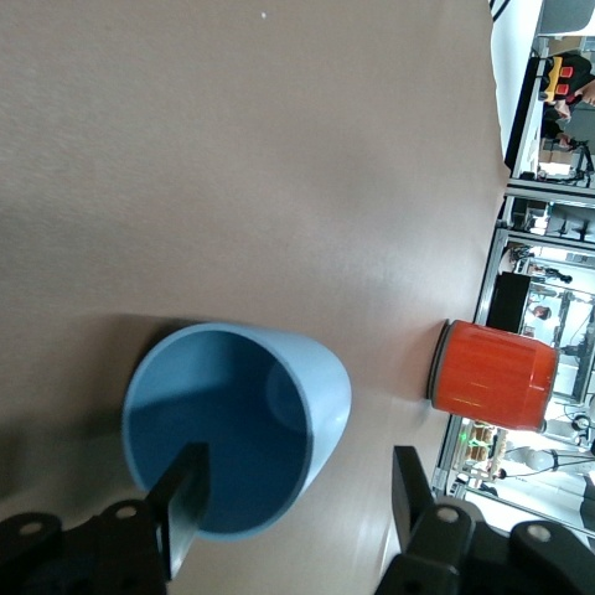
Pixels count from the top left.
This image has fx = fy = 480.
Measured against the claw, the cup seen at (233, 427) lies left.
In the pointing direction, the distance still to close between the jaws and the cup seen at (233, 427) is 7.6 cm.
